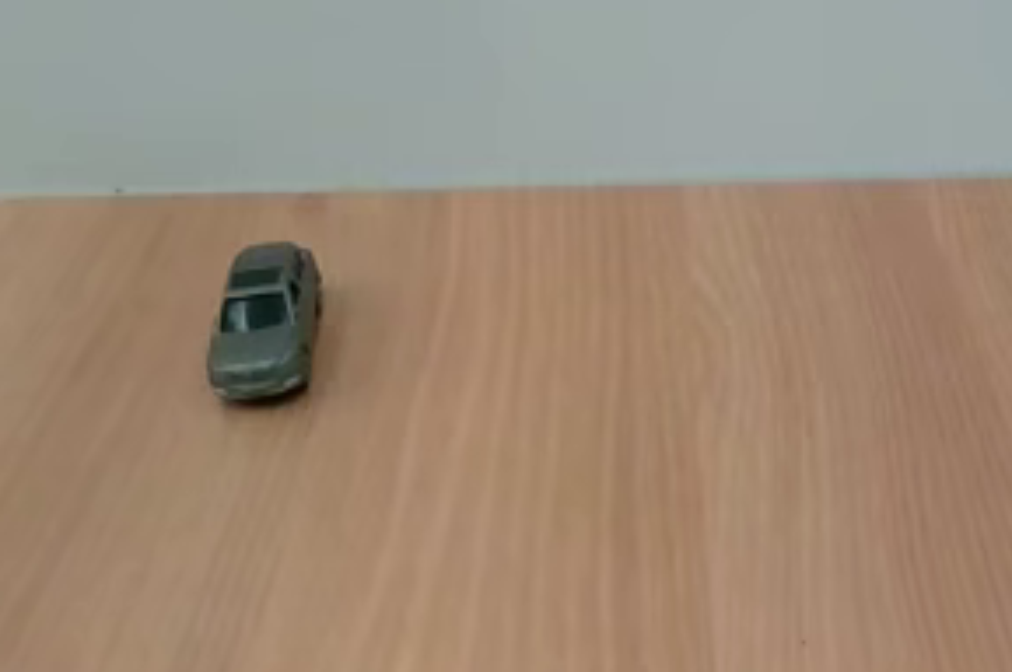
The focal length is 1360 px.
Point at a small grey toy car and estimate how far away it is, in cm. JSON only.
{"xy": [271, 309], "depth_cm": 38.4}
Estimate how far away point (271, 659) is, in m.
0.299
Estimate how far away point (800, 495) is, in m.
0.344
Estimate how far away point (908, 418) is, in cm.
37.1
